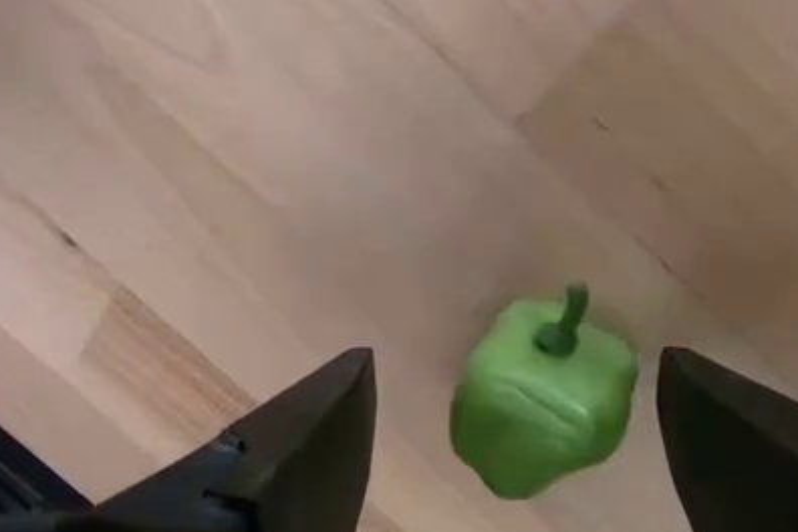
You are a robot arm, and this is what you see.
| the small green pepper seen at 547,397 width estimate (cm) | 3.4 |
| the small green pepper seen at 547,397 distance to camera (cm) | 10.0 |
